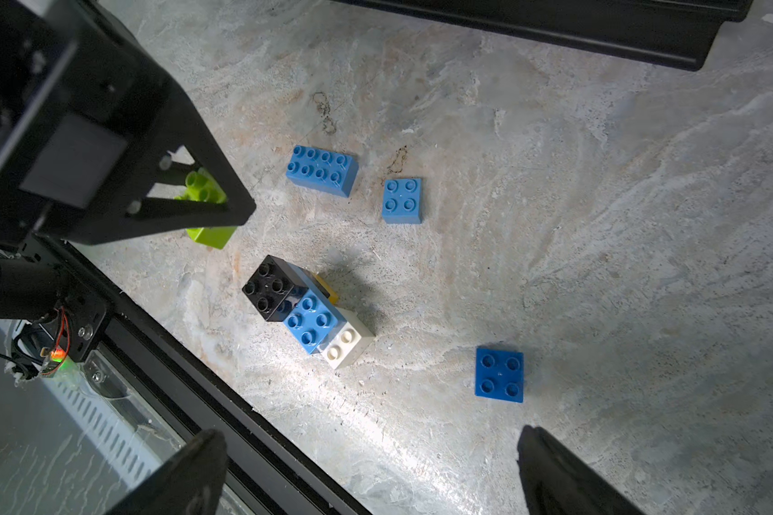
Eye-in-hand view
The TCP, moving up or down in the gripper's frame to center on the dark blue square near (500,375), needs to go 7.3 cm down.
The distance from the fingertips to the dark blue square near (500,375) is 15.7 cm.
